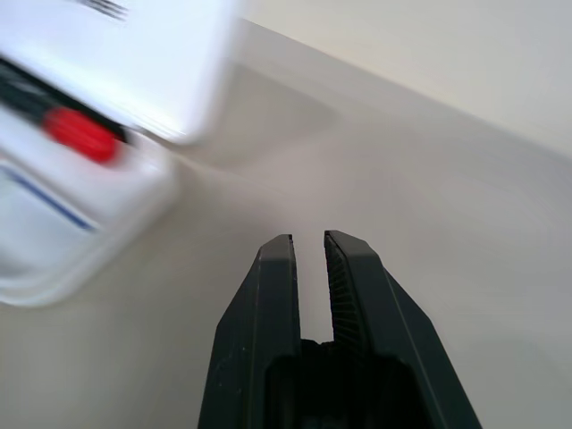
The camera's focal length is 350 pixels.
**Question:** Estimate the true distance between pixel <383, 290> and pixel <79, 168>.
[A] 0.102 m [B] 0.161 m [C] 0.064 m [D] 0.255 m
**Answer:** [B]

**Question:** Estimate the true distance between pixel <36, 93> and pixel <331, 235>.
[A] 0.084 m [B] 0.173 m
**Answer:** [B]

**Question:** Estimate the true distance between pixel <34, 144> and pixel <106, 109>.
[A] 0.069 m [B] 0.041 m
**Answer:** [B]

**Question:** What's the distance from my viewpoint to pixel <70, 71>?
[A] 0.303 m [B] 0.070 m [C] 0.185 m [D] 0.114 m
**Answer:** [C]

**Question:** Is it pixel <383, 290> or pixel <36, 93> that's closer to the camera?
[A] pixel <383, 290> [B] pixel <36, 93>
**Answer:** [A]

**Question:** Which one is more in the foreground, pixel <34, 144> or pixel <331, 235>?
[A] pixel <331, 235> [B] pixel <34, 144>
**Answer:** [A]

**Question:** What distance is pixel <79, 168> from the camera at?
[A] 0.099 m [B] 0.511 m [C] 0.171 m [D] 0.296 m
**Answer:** [C]

